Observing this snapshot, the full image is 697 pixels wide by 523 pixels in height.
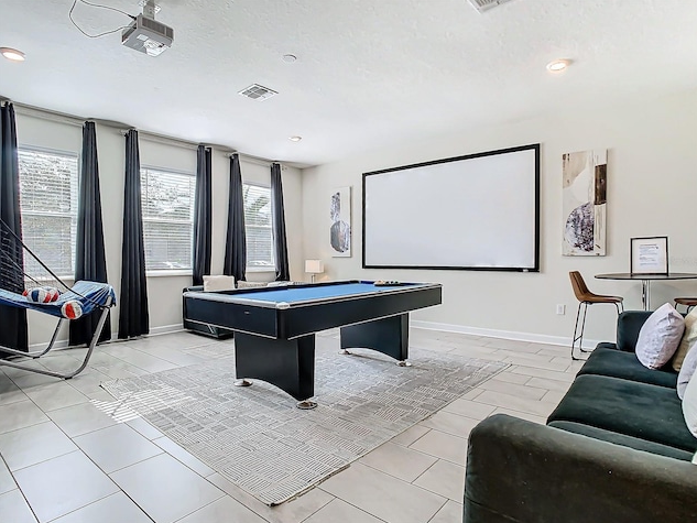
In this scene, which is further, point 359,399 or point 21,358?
point 21,358

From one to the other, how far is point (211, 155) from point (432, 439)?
5272 millimetres

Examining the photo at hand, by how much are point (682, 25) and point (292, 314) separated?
340 centimetres

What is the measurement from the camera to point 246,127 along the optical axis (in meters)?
5.14

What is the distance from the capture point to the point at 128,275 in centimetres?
511

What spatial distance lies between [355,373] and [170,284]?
11.1 ft

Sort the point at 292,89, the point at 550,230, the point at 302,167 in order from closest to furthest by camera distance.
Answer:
the point at 292,89 → the point at 550,230 → the point at 302,167

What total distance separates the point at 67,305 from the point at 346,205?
439 centimetres

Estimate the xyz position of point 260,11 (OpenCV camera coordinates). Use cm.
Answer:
(-59, -169, 269)

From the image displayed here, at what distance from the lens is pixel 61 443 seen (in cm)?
234

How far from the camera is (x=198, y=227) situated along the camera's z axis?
19.2 feet

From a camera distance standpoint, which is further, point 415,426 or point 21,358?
point 21,358

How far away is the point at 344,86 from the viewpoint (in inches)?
153

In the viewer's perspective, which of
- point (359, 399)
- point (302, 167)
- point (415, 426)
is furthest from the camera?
point (302, 167)

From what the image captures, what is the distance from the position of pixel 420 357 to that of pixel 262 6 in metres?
3.42

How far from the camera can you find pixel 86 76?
364cm

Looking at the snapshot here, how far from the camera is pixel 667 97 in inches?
163

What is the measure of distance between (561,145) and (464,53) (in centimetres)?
221

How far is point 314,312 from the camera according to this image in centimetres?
265

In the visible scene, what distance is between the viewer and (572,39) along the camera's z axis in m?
3.01

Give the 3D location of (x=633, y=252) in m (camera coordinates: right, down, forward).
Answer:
(3.07, -0.09, 4.30)

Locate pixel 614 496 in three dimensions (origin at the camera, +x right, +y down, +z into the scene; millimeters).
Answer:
(596, 524, 895)

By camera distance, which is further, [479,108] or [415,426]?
[479,108]
